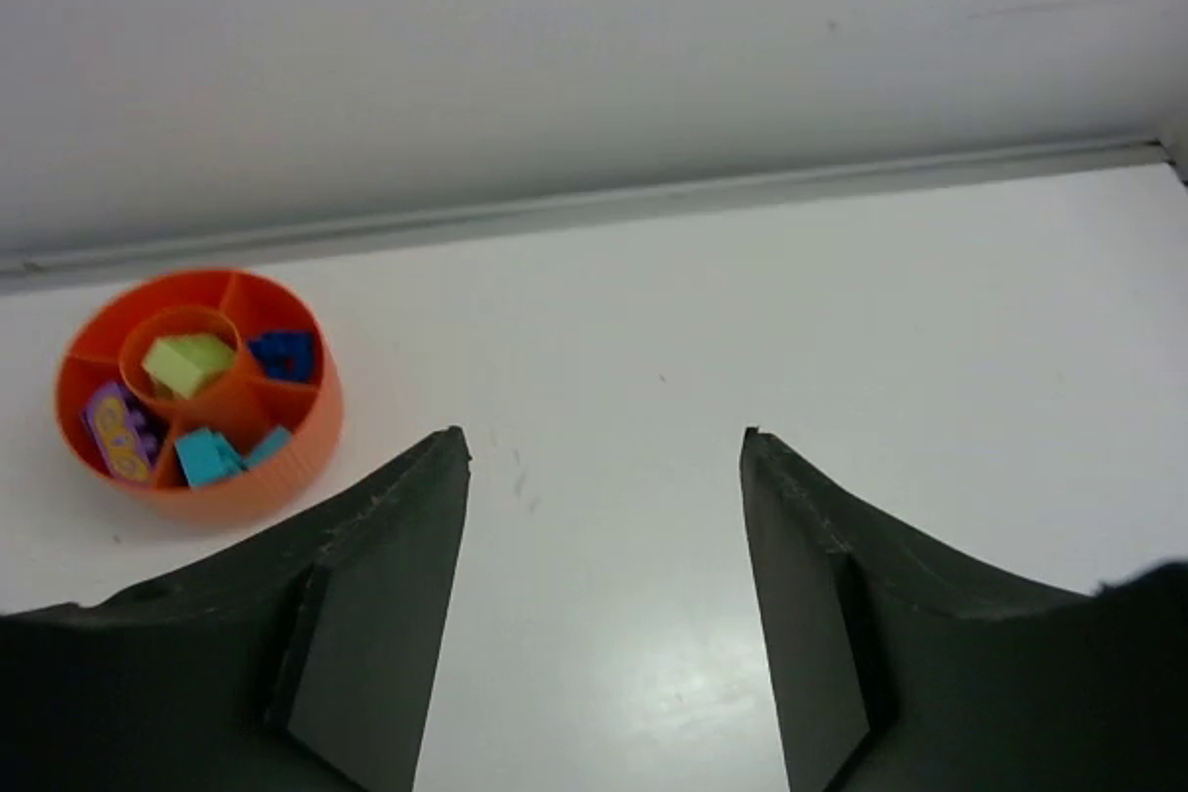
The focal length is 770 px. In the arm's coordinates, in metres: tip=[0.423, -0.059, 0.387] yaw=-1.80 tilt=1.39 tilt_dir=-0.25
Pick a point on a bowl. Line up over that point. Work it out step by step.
Bowl: pixel (275, 465)
Where the gripper would land: (538, 686)
Offset right in the picture ≈ -0.156 m
Offset up in the picture ≈ 0.102 m
Picture right, in the arm's axes = (cos(yaw), sin(yaw)) = (cos(-1.80), sin(-1.80)) = (-0.227, -0.974)
Picture up, in the arm's axes = (-sin(yaw), cos(yaw)) = (0.974, -0.227)
Move = offset right · picture right + offset up · picture up = -0.156 · (-0.227, -0.974) + 0.102 · (0.974, -0.227) = (0.135, 0.129) m
Target = tip + move = (0.423, -0.059) + (0.135, 0.129) = (0.558, 0.070) m
Length of the move = √(0.135² + 0.129²) = 0.187 m
Already lined up (within 0.02 m)? 0.187 ≥ 0.02, so no
